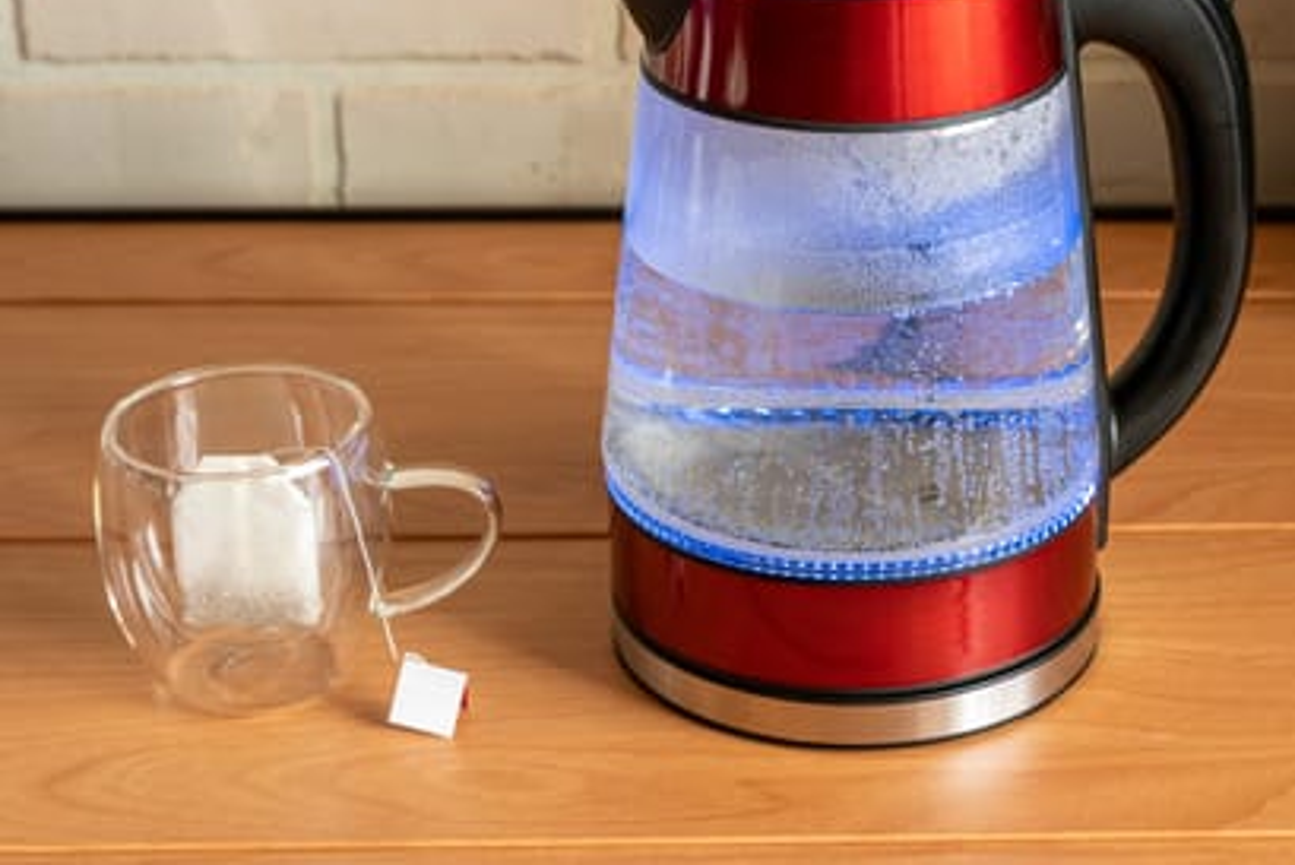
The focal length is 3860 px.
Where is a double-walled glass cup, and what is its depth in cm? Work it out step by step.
Location: (258, 530)
Edge pixels: (99, 552), (495, 495)
Apparent span = √((495 - 99)² + (552 - 495)²) = 400 px
True span ≈ 11.9 cm
Depth = focal length × true span / apparent span = 3860 × 11.9 / 400 = 114.8 cm
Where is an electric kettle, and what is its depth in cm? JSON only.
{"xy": [894, 289], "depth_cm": 109.9}
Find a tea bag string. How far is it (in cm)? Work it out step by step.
Location: (365, 556)
Edge pixels: (330, 451), (394, 663)
Apparent span = √((394 - 330)² + (663 - 451)²) = 221 px
True span ≈ 6.7 cm
Depth = focal length × true span / apparent span = 3860 × 6.7 / 221 = 117.0 cm
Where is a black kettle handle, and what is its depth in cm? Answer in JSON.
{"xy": [1204, 144], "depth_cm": 116.6}
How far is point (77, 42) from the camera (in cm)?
146.7
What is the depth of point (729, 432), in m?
1.140
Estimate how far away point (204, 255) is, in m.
1.454
